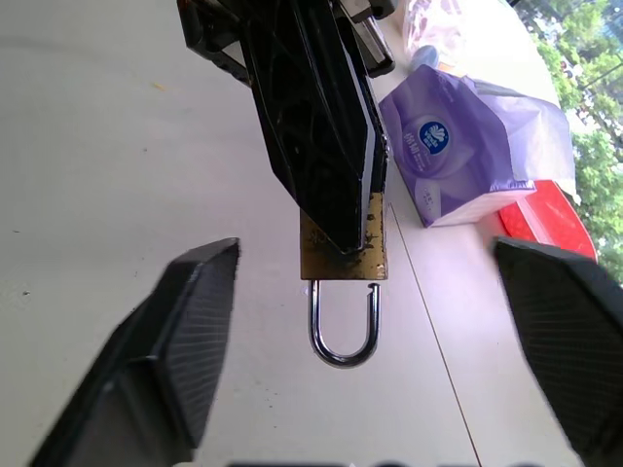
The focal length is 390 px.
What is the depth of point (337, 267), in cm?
10.3
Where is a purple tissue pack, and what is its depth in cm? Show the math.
Pixel: (449, 140)
Opposite edges: (399, 168), (500, 117)
Size in the image = √((500 − 399)² + (168 − 117)²) = 113 px
Physical size ≈ 9.6 cm
Distance = focal length × physical size ÷ size in the image = 390 × 9.6 ÷ 113 = 33.1 cm
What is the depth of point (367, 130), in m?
0.096
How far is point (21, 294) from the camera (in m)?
0.151
